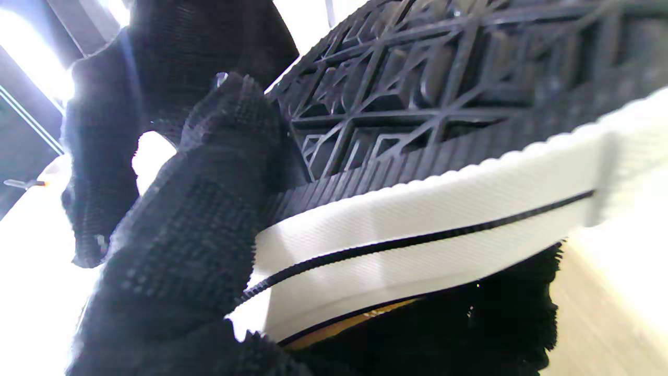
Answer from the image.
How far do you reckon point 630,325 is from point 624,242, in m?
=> It comes to 0.064 metres.
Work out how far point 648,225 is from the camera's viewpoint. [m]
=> 0.167 metres.
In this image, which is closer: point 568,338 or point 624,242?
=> It's point 624,242.
